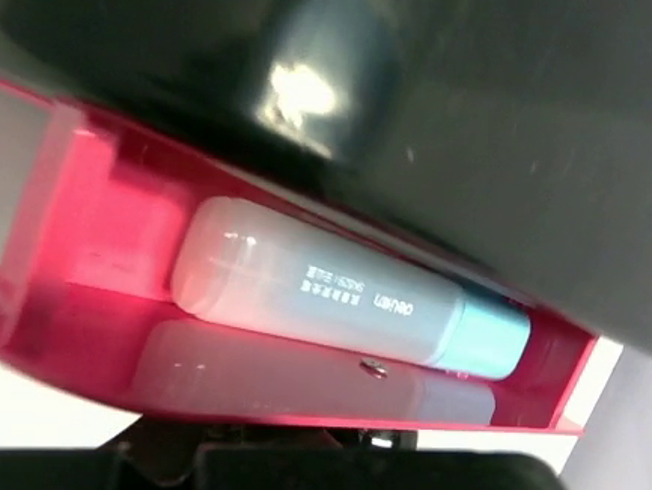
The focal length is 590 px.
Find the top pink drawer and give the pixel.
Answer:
(82, 326)

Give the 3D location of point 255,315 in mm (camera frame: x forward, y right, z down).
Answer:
(111, -13, 13)

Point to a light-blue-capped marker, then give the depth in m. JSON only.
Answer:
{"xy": [336, 302], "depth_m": 0.118}

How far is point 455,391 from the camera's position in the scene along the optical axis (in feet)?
0.48

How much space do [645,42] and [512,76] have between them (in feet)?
0.10

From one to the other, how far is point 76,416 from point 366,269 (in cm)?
19.5

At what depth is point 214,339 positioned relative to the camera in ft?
0.35

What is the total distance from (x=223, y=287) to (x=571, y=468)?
82.3 centimetres

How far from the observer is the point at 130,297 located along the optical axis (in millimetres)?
104

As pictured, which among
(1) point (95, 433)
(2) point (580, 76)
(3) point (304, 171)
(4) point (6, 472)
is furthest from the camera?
(1) point (95, 433)

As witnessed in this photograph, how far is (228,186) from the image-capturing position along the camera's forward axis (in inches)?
4.33

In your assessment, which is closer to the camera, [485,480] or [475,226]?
[485,480]

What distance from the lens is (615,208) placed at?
104 millimetres

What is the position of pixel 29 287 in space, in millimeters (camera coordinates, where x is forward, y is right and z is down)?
(76, -40, 6)

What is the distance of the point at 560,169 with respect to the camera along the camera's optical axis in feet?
0.28

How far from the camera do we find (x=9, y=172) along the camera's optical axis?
205 mm

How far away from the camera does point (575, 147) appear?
8.7 cm

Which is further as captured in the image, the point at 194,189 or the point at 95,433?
the point at 95,433

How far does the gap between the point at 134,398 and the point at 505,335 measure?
4.09 inches
